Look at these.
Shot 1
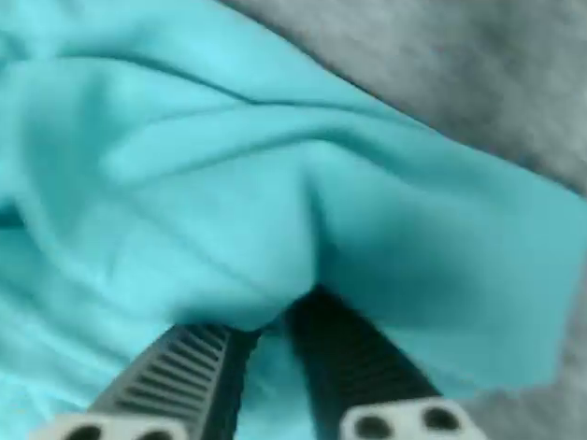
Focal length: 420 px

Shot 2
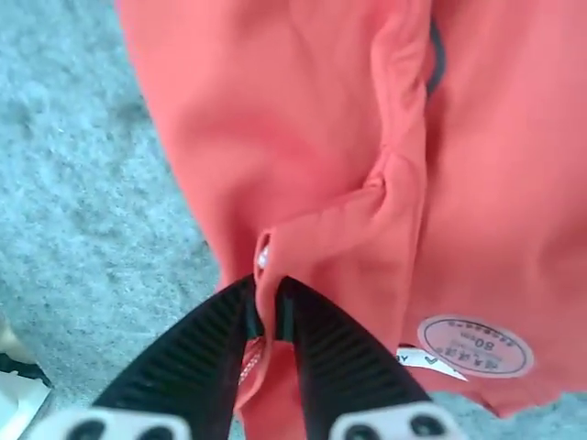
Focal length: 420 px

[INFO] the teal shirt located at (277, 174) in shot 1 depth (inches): 4
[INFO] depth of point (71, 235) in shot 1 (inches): 5
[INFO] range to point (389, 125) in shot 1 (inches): 4
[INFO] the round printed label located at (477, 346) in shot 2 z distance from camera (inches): 6
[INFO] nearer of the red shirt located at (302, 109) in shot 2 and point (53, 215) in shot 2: red shirt located at (302, 109) in shot 2
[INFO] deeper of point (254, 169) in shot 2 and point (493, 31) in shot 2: point (254, 169) in shot 2
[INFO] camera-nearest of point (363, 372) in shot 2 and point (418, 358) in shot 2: point (363, 372) in shot 2
